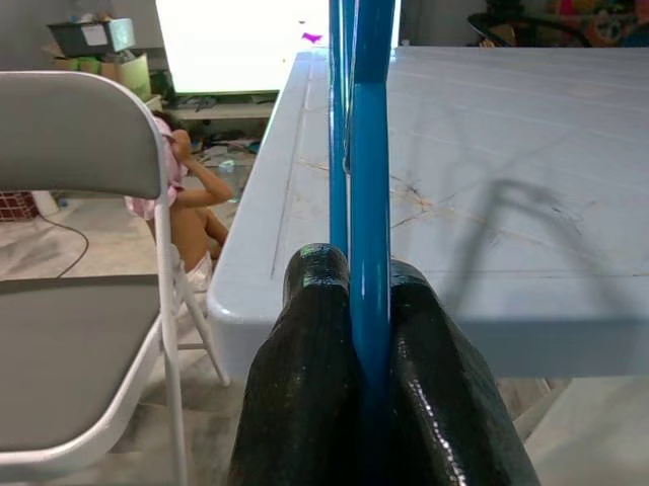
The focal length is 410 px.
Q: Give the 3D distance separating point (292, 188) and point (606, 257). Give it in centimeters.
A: Roughly 19.8 centimeters.
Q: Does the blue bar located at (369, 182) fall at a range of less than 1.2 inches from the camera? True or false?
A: false
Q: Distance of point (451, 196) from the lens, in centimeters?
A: I'd say 27.5 centimeters.
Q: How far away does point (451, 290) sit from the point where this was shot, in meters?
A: Estimated at 0.202 meters.
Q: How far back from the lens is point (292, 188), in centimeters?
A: Roughly 30.0 centimeters from the viewpoint.
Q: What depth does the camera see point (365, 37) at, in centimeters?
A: Roughly 7.4 centimeters from the viewpoint.
